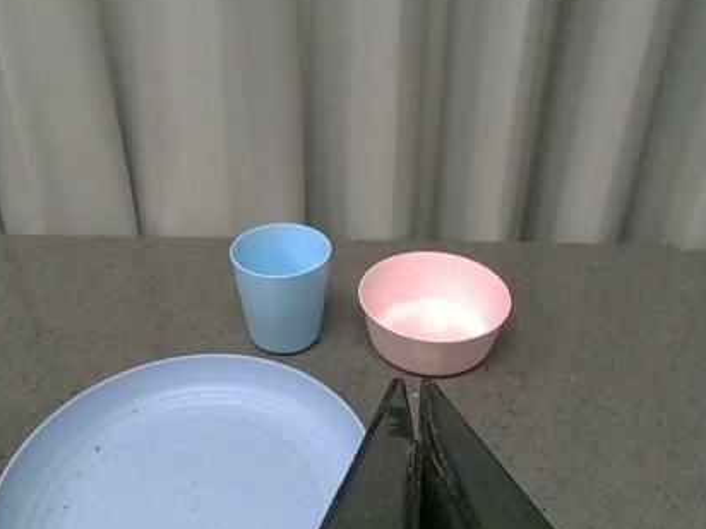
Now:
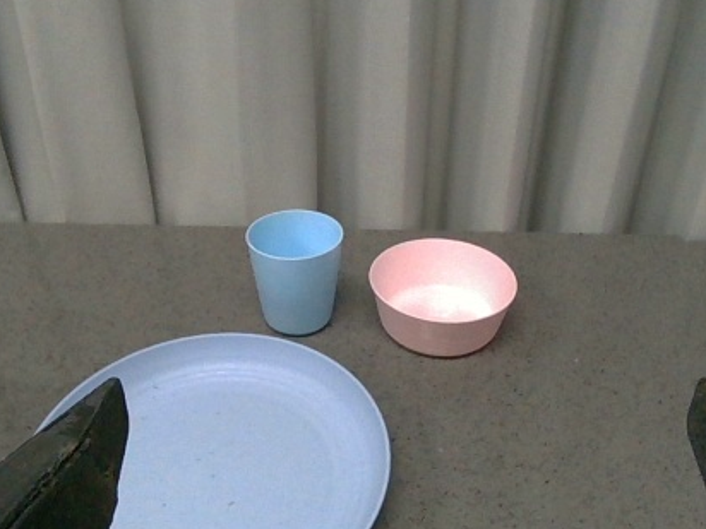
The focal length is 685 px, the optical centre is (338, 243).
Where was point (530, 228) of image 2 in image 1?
[524, 237]
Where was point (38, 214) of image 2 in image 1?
[16, 226]
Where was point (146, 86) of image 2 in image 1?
[127, 94]
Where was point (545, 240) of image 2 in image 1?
[539, 251]
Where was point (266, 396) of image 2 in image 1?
[251, 420]
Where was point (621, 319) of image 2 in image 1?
[617, 334]
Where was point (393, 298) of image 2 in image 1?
[382, 315]
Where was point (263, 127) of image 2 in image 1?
[248, 136]
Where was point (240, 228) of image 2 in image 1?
[225, 240]
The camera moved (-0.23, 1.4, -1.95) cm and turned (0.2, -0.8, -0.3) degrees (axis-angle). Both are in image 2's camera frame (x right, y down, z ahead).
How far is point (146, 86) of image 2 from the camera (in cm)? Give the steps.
Match in image 1: (127, 94)
Lens distortion: small
With the camera's turn undone = (127, 94) rotated by (-0.2, 0.8, 0.3) degrees = (138, 96)
Disparity in y = 96 - 86 = 10 px
Pixels from centre = 96 - 243 = -147 px
Depth = (focal length * move down - pixels from centre * move ahead) / disparity = (685 * 1.4 - (-147) * (-1.95)) / 10 = (959 - 286.65) / 10 = 672.35 / 10 = 67.2 cm
